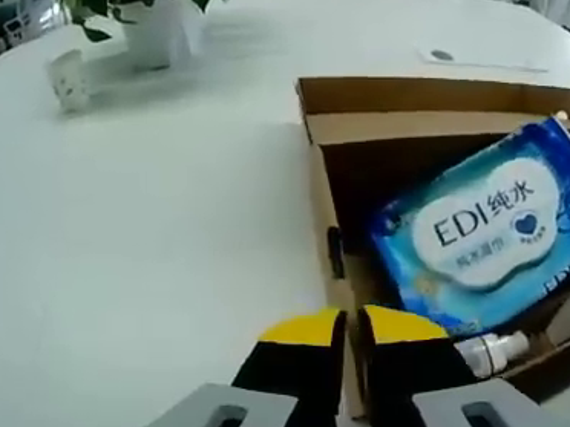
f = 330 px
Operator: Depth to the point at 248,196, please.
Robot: Around 29.5 cm
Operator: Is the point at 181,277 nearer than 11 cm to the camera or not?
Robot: No
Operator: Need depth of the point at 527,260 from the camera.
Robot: Around 15.1 cm
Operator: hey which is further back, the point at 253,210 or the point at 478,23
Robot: The point at 478,23
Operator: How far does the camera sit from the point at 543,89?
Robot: Around 27.8 cm
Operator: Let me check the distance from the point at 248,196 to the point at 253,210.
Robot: Around 1.7 cm
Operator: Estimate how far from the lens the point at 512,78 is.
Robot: Around 40.9 cm
